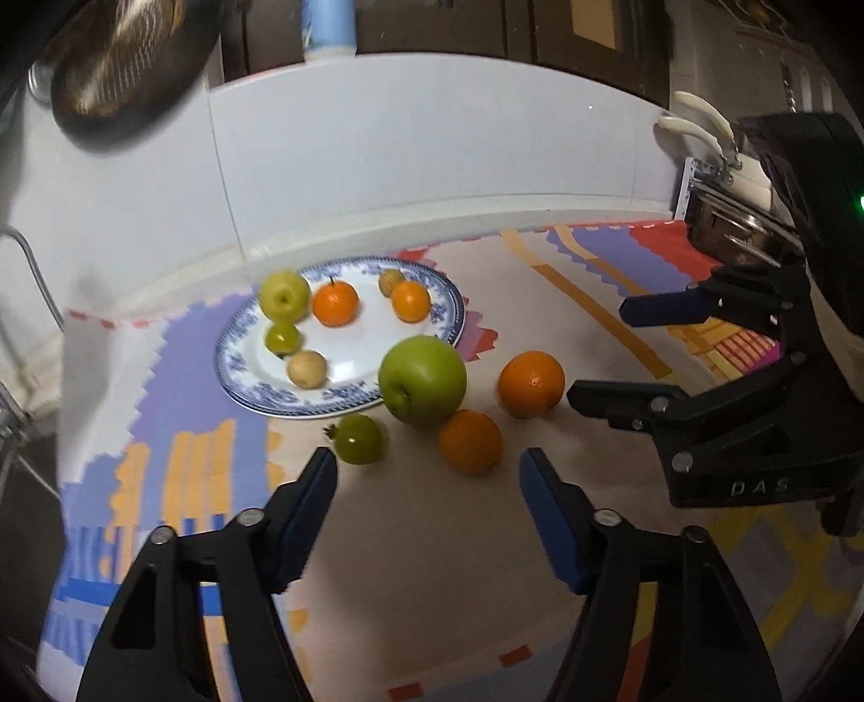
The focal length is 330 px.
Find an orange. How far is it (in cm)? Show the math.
Location: (532, 378)
Opposite edges: (531, 351), (531, 417)
Size in the image = 417 - 351 = 66 px
Real size ~ 3.8 cm
Distance from the camera = focal length * real size / size in the image = 330 * 3.8 / 66 = 19.0 cm
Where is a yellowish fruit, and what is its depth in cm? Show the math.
Location: (307, 369)
Opposite edges: (307, 350), (307, 388)
Size in the image = 388 - 350 = 38 px
Real size ~ 2.6 cm
Distance from the camera = focal length * real size / size in the image = 330 * 2.6 / 38 = 22.6 cm
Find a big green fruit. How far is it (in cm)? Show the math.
Location: (421, 376)
Opposite edges: (395, 345), (449, 416)
Size in the image = sqrt((449 - 395)**2 + (416 - 345)**2) = 89 px
Real size ~ 4.7 cm
Distance from the camera = focal length * real size / size in the image = 330 * 4.7 / 89 = 17.4 cm
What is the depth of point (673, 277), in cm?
34.5
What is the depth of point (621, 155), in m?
0.375
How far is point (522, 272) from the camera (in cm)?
34.1
